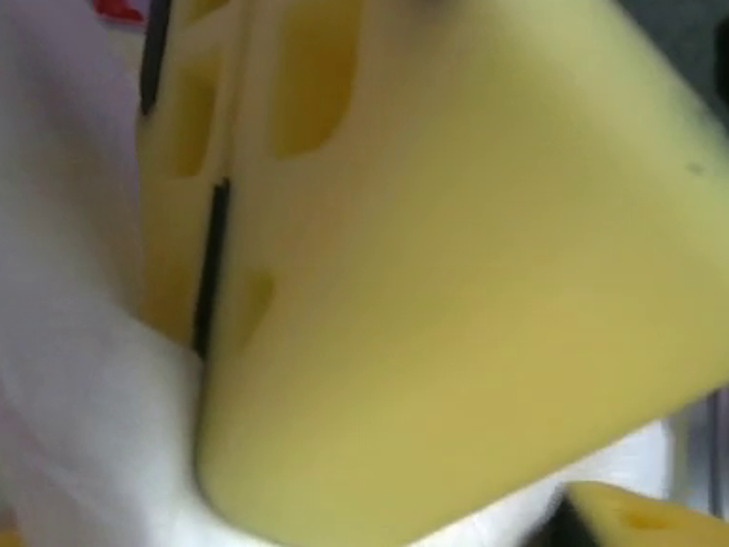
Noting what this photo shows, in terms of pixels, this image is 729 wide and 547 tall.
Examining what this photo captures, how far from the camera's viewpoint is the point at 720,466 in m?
0.518

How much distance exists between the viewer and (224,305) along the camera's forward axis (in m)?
0.051

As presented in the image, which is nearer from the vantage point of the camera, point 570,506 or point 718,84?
point 718,84

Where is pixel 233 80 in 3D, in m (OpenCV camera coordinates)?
(-0.010, -0.014, 0.055)

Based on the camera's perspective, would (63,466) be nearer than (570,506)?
Yes

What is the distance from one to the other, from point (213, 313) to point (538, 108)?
2.8cm

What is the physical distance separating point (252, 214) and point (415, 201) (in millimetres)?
16

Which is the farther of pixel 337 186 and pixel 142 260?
pixel 142 260

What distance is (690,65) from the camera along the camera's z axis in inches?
1.44

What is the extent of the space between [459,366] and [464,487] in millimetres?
12

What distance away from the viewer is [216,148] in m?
0.056

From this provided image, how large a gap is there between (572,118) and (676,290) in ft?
0.041

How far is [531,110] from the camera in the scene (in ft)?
0.111

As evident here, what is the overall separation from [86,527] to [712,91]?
0.156 feet

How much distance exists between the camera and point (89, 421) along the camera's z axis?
0.167 feet

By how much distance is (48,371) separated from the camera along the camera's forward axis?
0.172ft

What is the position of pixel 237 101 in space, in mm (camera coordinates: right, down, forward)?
(-9, -13, 54)

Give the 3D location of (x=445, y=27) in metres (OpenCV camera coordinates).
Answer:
(0.004, -0.011, 0.034)

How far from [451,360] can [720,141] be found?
0.061ft

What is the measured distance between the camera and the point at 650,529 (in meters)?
0.076

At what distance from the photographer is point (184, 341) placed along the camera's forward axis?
56 mm
